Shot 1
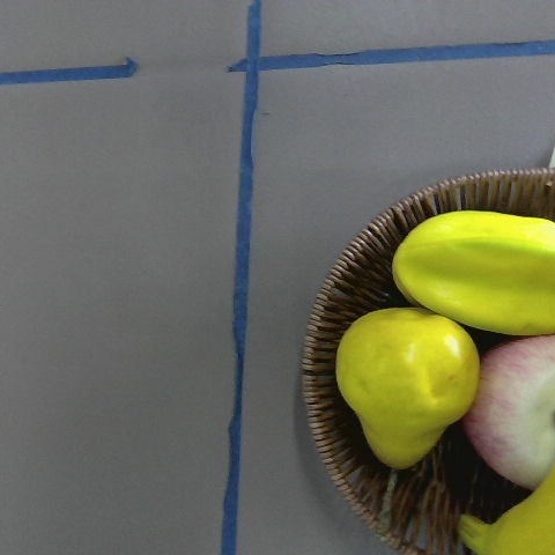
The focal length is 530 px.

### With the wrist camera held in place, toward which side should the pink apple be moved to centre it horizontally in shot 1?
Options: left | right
left

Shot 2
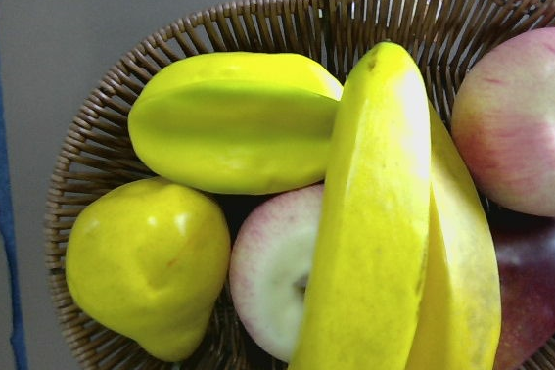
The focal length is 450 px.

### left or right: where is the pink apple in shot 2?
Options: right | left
right

